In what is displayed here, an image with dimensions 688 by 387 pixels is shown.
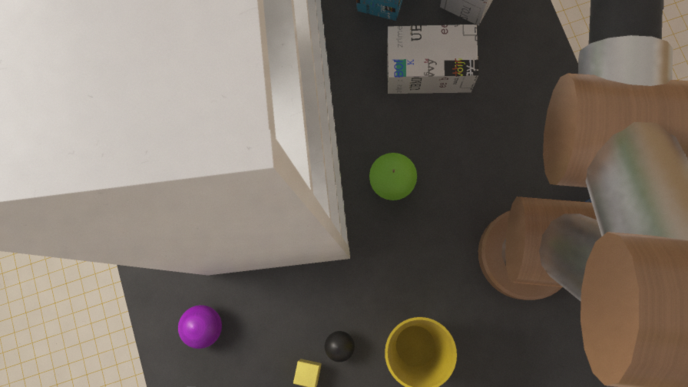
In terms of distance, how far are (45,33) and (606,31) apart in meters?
0.41

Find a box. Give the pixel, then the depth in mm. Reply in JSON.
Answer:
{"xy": [432, 58], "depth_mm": 767}

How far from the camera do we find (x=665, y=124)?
0.42m

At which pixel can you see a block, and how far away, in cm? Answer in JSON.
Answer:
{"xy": [307, 373], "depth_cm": 74.1}

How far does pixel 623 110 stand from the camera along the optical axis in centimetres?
42.5

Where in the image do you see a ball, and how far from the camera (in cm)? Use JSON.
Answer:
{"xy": [339, 346], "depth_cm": 73.4}

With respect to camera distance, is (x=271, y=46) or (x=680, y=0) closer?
(x=271, y=46)

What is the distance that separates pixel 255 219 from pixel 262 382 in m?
0.48

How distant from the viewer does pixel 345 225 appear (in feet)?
2.58

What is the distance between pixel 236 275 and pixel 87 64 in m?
0.58

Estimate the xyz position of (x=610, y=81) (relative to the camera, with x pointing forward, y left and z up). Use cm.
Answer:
(44.4, -20.7, 8.8)

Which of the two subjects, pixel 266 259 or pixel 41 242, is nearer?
pixel 41 242

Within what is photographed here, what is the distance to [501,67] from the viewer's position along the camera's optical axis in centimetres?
82.7

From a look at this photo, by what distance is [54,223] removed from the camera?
11.50 inches

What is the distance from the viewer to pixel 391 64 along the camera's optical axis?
769 mm

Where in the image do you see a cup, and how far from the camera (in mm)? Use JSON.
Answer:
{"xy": [421, 353], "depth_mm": 760}

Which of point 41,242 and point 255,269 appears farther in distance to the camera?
point 255,269

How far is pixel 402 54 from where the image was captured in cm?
77.0

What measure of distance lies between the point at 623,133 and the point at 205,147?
0.32m

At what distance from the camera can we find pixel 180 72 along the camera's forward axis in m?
0.24

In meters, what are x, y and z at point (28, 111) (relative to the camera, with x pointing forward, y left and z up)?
(0.240, 0.133, 0.035)
